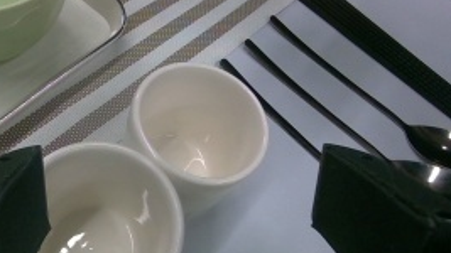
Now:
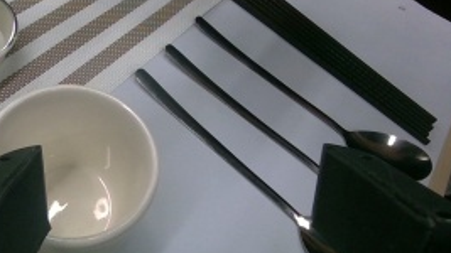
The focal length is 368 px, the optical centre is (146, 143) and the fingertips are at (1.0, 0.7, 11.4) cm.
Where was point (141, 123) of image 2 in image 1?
[254, 100]
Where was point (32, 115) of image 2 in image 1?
[164, 86]
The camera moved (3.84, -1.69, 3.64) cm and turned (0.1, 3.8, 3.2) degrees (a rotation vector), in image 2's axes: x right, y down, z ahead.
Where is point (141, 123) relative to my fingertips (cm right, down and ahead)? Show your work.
Match in image 1: (254, 100)
Lens distortion: small
Without the rotation = (254, 100) rotated by (-0.1, -3.8, -3.2) degrees = (225, 96)
Disparity in x = 225 - 141 = 84 px
Pixels from centre = 225 - 146 = 79 px
Depth = (focal length · move right - pixels from centre · move ahead) / disparity = (368 · 3.84 - 79 · 3.64) / 84 = (1413.12 - 287.56) / 84 = 1125.56 / 84 = 13.4 cm
Right of the camera = (x - centre x) · depth / focal length = (141 - 146) · 13.4 / 368 = -0.2 cm
Down from the camera = (y - centre y) · depth / focal length = (123 - 143) · 13.4 / 368 = -0.7 cm
Offset = (right, down, depth) - fingertips = (-0.2, -0.7, 13.4) - (1.0, 0.7, 11.4) = (-1.2, -1.4, 2.0) cm
Would closing now pinch that exact spot? no
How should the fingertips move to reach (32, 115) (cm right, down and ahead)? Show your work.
Match in image 1: (164, 86)
Lens distortion: small
Without the rotation = (164, 86) rotated by (-0.1, -3.8, -3.2) degrees = (136, 86)
Disparity in x = 136 - 32 = 104 px
Pixels from centre = 136 - 146 = -10 px
Depth = (focal length · move right - pixels from centre · move ahead) / disparity = (368 · 3.84 - (-10) · 3.64) / 104 = (1413.12 - (-36.4)) / 104 = 1449.52 / 104 = 13.9 cm
Right of the camera = (x - centre x) · depth / focal length = (32 - 146) · 13.9 / 368 = -4.3 cm
Down from the camera = (y - centre y) · depth / focal length = (115 - 143) · 13.9 / 368 = -1.1 cm
Offset = (right, down, depth) - fingertips = (-4.3, -1.1, 13.9) - (1.0, 0.7, 11.4) = (-5.3, -1.8, 2.5) cm
Would closing now pinch that exact spot? no
